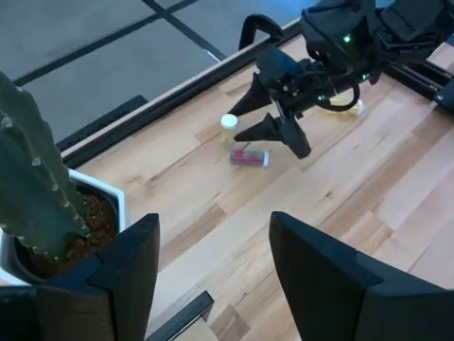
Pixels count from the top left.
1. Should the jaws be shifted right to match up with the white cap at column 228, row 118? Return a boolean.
True
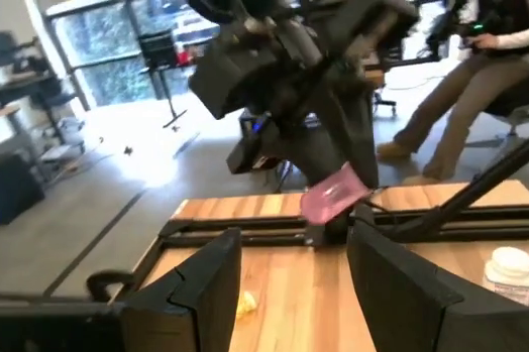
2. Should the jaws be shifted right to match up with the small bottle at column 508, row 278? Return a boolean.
True
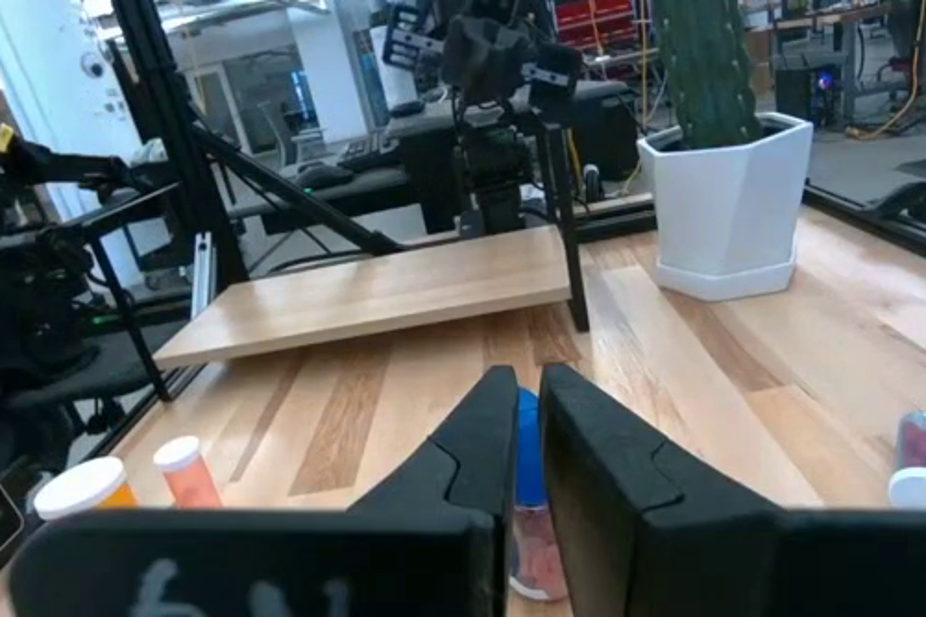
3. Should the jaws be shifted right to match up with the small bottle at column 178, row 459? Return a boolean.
False
